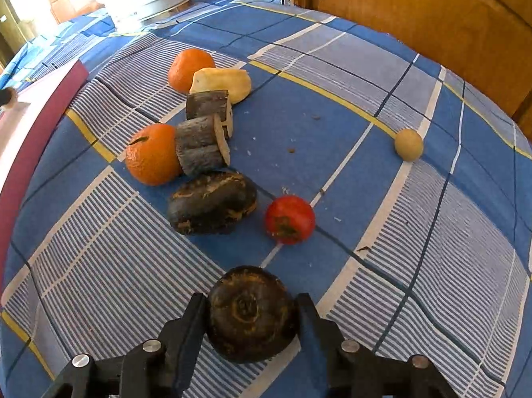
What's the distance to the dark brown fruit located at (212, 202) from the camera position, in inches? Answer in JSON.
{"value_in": 4.2}
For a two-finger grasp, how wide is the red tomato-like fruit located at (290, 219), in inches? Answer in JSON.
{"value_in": 1.0}
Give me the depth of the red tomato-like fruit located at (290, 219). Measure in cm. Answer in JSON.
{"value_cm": 11.7}
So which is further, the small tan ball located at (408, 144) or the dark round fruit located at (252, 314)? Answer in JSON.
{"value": "small tan ball"}
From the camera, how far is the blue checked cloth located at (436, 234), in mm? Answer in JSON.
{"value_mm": 130}
